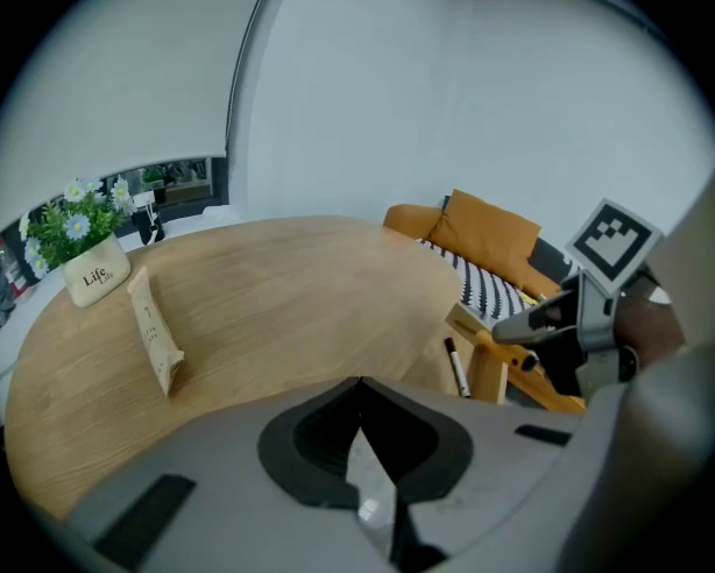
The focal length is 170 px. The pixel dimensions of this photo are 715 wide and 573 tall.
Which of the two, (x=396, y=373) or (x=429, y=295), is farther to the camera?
(x=429, y=295)

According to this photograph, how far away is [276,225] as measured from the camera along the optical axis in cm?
42.7

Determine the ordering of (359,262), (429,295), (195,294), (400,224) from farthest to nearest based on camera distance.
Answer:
(400,224) → (359,262) → (429,295) → (195,294)

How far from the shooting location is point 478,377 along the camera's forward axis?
316mm

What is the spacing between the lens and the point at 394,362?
7.26 inches

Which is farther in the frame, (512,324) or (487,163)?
(487,163)

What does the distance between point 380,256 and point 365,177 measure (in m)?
0.633

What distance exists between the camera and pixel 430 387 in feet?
0.914

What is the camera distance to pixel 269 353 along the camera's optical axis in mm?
159

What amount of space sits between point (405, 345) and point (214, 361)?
21.1 centimetres

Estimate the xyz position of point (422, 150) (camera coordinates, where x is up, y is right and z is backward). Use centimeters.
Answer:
(90.0, 42.7, -95.8)

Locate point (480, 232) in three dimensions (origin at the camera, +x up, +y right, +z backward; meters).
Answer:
(0.268, 0.604, -0.745)

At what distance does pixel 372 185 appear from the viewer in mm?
876

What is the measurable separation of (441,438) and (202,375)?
0.622 ft

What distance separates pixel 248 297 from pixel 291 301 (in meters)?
0.059

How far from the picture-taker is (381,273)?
338 mm

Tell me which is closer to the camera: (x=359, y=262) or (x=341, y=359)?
(x=341, y=359)

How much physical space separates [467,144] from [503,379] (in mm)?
1226

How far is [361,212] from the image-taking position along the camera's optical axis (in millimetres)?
935

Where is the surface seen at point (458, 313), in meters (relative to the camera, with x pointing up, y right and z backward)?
(-0.068, 0.250, -0.400)

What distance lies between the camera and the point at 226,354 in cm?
14.4

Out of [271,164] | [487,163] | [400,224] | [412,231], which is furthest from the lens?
[487,163]

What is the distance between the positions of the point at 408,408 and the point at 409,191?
1325 millimetres
